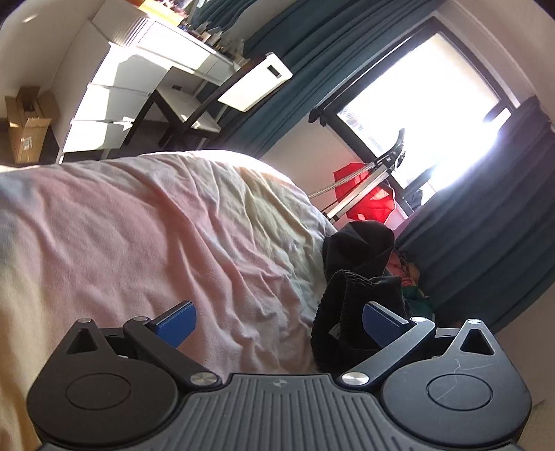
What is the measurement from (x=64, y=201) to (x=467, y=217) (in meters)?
2.023

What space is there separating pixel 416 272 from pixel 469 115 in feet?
4.351

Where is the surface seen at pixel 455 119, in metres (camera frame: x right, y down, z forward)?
(1.343, -0.959, 1.496)

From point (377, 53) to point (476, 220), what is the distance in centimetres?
137.8

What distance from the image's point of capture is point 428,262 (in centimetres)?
165.9

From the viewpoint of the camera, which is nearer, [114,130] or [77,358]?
[77,358]

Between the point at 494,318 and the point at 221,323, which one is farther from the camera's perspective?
the point at 494,318

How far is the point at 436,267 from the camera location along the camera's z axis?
166.6cm

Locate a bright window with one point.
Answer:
(427,104)

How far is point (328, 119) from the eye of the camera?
1750 mm

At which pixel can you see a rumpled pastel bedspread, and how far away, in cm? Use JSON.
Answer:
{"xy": [146, 222], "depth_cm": 27.0}

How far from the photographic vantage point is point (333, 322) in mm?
377

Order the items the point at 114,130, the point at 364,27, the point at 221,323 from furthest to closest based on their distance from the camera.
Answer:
the point at 364,27 > the point at 114,130 > the point at 221,323

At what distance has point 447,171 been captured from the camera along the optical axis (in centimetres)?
158.8

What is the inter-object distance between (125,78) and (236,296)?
1049 millimetres

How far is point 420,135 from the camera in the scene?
64.24 inches

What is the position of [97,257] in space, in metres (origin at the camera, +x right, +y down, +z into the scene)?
(-0.172, 0.013, 0.201)

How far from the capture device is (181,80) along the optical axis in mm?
1458

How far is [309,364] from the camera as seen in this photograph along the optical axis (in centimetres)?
34.5
